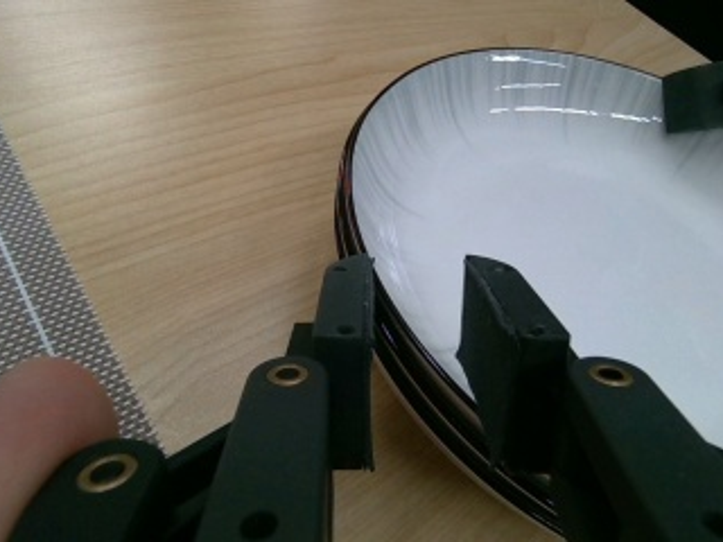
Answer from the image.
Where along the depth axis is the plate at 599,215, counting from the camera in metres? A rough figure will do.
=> About 0.19m.
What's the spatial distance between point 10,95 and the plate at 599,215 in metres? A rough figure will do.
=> 0.22m or so.
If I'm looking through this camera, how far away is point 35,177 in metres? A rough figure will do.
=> Depth: 0.15m.
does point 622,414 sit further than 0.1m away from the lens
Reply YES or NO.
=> NO
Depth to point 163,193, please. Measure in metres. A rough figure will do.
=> Around 0.16m.
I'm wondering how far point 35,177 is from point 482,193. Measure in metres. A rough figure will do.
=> I get 0.15m.
